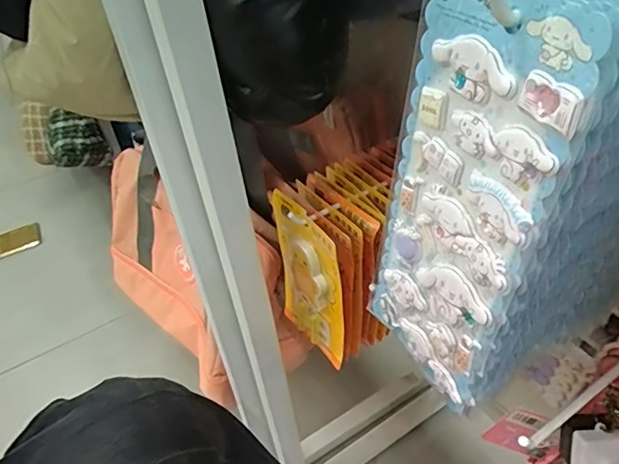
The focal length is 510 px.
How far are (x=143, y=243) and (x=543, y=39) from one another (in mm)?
804

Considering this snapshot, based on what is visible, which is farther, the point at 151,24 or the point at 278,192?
the point at 278,192

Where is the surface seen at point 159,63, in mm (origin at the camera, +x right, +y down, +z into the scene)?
(-109, -123, 366)

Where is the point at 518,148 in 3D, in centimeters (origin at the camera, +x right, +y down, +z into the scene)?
(8.2, -3.3, 19.8)

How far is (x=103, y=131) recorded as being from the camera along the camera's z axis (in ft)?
3.785

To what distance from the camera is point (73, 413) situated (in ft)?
1.189

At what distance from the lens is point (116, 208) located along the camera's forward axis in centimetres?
90.1

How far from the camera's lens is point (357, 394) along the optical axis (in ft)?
3.744

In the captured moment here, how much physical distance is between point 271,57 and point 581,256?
9.14 inches

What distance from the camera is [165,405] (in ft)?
1.222

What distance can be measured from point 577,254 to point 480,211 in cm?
6.0

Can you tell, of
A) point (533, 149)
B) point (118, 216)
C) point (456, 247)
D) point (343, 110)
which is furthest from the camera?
point (118, 216)

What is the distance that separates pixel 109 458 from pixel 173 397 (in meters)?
0.062

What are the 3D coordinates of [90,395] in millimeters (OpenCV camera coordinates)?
(-160, 120, 369)

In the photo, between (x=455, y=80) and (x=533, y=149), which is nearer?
(x=533, y=149)

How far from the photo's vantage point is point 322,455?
88.8 cm

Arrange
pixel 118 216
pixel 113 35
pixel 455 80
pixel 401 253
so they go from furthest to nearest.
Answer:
pixel 118 216 > pixel 113 35 > pixel 401 253 > pixel 455 80

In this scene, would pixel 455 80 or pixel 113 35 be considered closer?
pixel 455 80

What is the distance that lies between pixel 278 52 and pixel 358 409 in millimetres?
757

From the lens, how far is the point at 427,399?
3.124 feet

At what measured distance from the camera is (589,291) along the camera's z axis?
0.288m

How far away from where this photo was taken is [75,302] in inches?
54.45

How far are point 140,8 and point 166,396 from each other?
276mm
